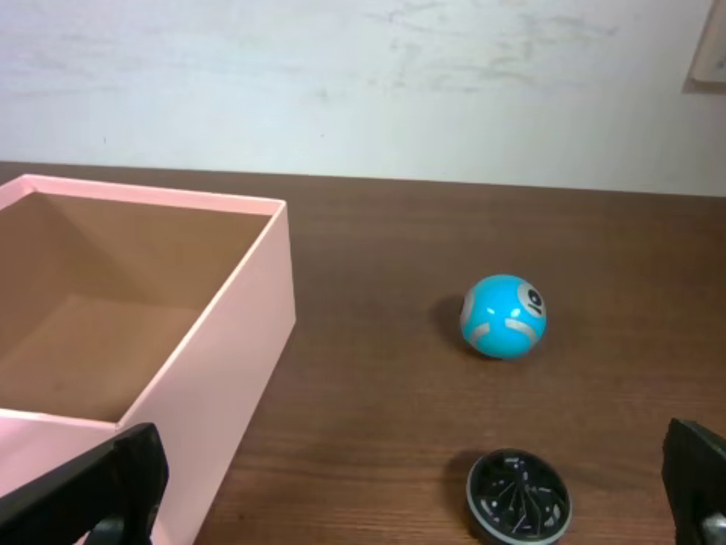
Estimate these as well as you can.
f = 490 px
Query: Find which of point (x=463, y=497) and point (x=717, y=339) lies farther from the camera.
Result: Point (x=717, y=339).
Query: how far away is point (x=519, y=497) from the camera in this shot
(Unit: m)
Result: 0.239 m.
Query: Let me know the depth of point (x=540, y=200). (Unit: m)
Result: 0.577 m.
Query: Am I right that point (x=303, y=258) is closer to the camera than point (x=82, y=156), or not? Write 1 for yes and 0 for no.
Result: 1
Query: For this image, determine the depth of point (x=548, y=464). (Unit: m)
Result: 0.277 m.
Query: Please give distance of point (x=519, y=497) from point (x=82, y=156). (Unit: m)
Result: 0.633 m.
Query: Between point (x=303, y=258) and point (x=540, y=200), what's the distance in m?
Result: 0.302 m.
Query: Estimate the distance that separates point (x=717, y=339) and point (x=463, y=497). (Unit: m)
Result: 0.262 m.
